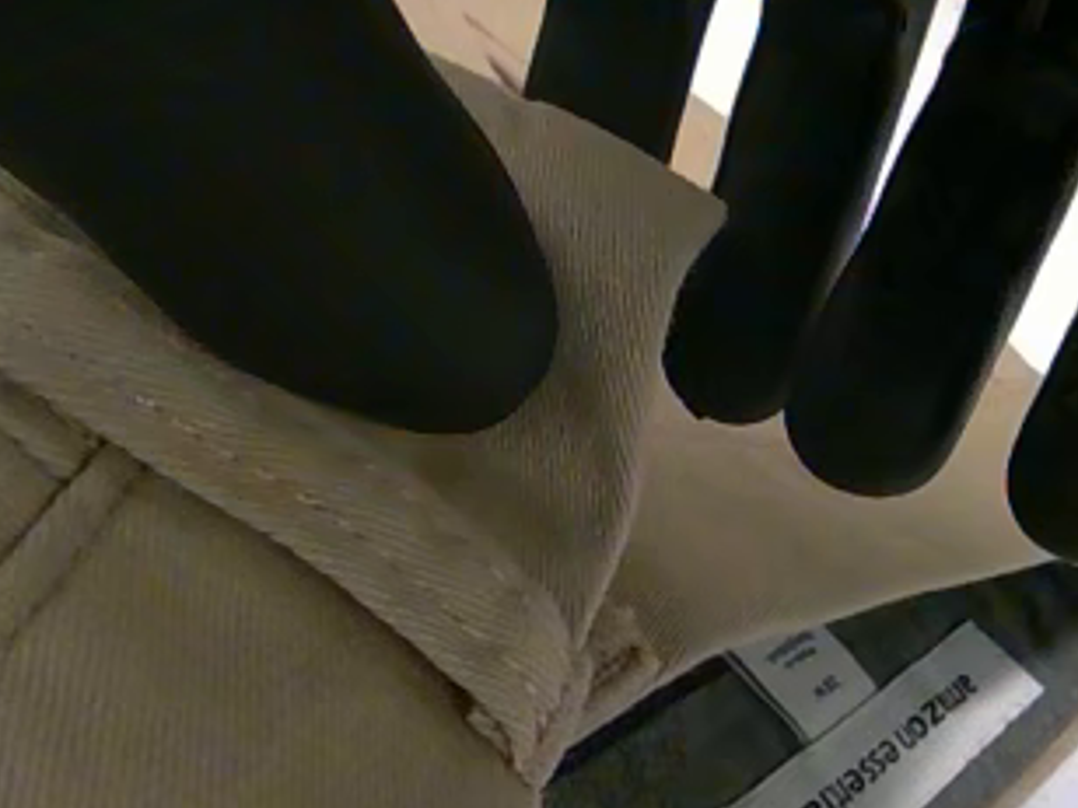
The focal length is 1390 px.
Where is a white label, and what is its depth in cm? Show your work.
Location: (845, 795)
Endpoints: (841, 727), (919, 807)
Apparent size = √((919 - 841)² + (807 - 727)²) = 112 px
True size ≈ 1.6 cm
Depth = focal length · true size / apparent size = 1390 · 1.6 / 112 = 19.9 cm
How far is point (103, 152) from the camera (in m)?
0.07
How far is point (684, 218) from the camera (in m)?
0.11
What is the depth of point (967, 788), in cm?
20.4
